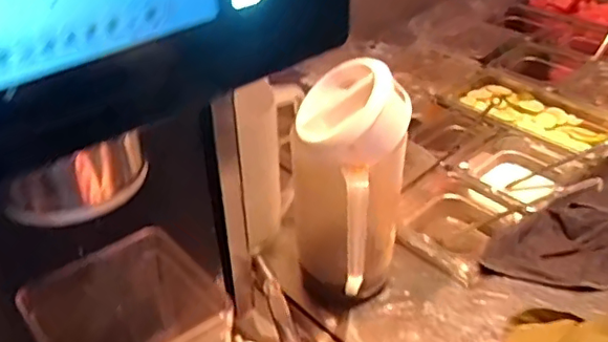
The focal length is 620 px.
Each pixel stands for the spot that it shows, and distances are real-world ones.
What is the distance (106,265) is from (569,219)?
0.60 m

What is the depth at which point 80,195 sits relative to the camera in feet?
1.42

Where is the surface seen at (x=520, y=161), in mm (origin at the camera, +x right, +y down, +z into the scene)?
(355, -16, 1009)

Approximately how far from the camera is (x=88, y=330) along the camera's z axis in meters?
0.58

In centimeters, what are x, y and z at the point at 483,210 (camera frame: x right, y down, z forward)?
(27.9, 6.1, 95.6)

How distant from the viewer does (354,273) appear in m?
0.69

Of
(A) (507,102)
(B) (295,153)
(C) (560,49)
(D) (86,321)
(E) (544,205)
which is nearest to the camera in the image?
(D) (86,321)

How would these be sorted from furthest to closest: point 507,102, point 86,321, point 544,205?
point 507,102 > point 544,205 > point 86,321

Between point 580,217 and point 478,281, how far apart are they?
0.579 feet

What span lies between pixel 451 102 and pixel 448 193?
0.23m

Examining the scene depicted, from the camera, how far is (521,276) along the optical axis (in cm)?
79.3

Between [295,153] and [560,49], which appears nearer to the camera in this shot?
[295,153]

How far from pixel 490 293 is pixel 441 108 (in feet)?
1.42

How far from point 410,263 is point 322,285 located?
12.1 centimetres

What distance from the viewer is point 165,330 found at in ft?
2.10

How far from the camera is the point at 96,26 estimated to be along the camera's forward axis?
31.3cm

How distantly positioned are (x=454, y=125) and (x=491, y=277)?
390mm

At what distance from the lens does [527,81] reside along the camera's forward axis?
1159mm

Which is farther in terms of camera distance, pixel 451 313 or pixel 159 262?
pixel 451 313

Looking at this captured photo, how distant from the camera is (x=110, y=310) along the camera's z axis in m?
0.60

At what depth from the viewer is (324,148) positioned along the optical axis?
25.13 inches

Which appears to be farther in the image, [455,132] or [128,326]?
[455,132]

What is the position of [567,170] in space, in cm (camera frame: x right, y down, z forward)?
(41.0, -0.1, 95.9)
